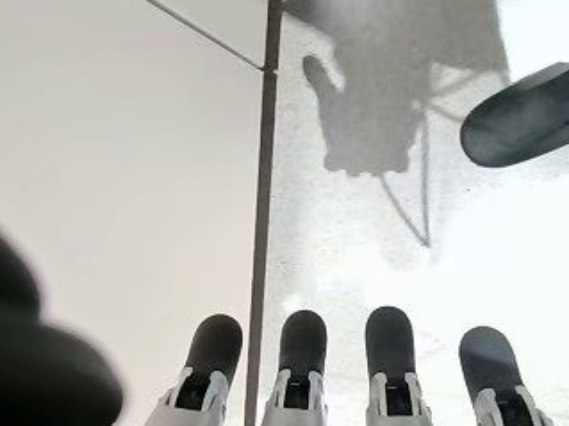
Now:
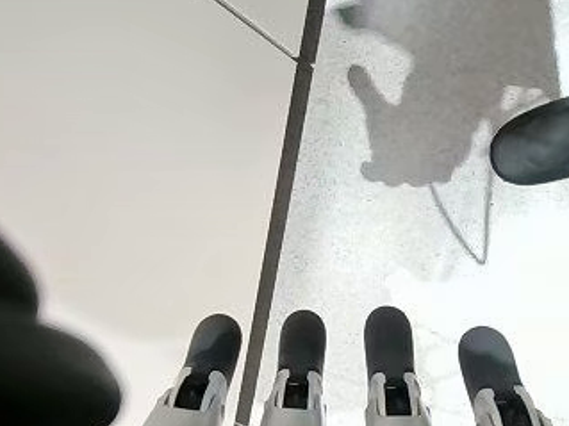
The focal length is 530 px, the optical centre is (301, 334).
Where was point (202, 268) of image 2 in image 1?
[196, 286]
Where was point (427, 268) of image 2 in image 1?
[412, 259]
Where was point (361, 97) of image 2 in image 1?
[328, 98]
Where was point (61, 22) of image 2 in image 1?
[40, 60]
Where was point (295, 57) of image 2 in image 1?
[260, 67]
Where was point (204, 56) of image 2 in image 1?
[176, 76]
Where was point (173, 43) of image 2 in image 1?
[147, 67]
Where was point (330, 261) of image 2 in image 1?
[317, 263]
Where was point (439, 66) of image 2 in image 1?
[401, 61]
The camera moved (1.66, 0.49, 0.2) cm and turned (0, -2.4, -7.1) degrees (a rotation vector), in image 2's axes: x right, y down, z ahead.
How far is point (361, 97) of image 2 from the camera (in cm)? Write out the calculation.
In image 1: (328, 98)
Lens distortion: small
With the camera's turn undone = (328, 98) rotated by (0, 2.4, 7.1) degrees = (379, 104)
Shift in x = 379 − 361 = 18 px
Pixels from centre = 379 − 301 = 78 px
Depth = (focal length × move right − pixels from centre × move ahead) / shift = (530 × 1.66 − 78 × 0.2) / 18 = (879.8 − 15.6) / 18 = 864.2 / 18 = 48.0 cm
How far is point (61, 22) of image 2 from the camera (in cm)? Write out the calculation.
In image 1: (40, 60)
Lens distortion: small
With the camera's turn undone = (40, 60) rotated by (0, 2.4, 7.1) degrees = (102, 37)
Shift in x = 102 − 61 = 41 px
Pixels from centre = 102 − 301 = -199 px
Depth = (focal length × move right − pixels from centre × move ahead) / shift = (530 × 1.66 − (-199) × 0.2) / 41 = (879.8 − (-39.8)) / 41 = 919.6 / 41 = 22.4 cm
